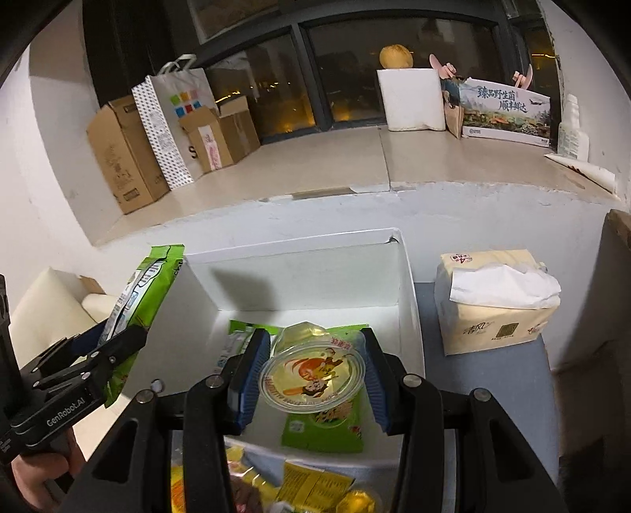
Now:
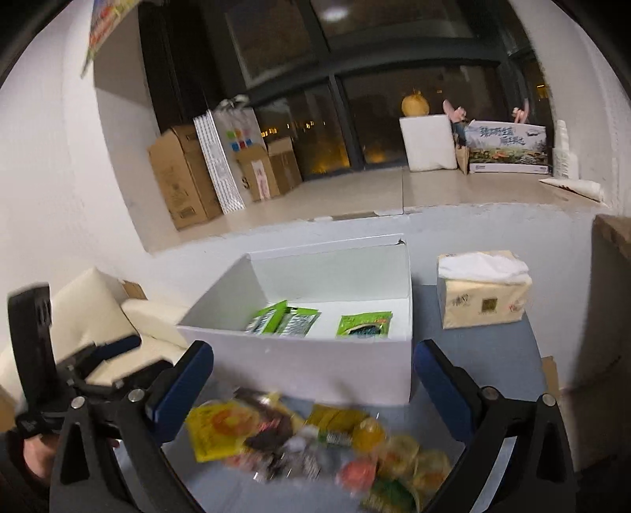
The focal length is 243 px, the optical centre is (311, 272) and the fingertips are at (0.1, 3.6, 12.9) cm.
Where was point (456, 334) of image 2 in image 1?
[459, 363]
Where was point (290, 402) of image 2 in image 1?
[256, 459]
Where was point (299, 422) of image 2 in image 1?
[269, 497]
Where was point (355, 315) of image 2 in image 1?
[327, 330]
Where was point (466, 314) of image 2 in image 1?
[477, 340]
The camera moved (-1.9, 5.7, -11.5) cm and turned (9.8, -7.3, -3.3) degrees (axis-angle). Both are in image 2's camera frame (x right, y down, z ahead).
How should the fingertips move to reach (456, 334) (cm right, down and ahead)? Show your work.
In image 1: (459, 363)
Lens distortion: too large to triangulate
Estimated depth ≈ 29.3 cm
Right of the camera ≈ 20.6 cm
Down from the camera ≈ 8.8 cm
From the fingertips = (right, down, depth) − fingertips = (20.6, 8.8, 29.3) − (0.1, 3.6, 12.9) = (20.5, 5.2, 16.4) cm
If I closed now, would that point be between the fingertips? no
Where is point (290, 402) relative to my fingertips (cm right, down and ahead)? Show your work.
In image 1: (256, 459)
Lens distortion: too large to triangulate
Estimated depth ≈ 28.0 cm
Right of the camera ≈ -2.6 cm
Down from the camera ≈ 16.6 cm
From the fingertips = (right, down, depth) − fingertips = (-2.6, 16.6, 28.0) − (0.1, 3.6, 12.9) = (-2.7, 13.0, 15.1) cm
If I closed now, would that point be between the fingertips? no
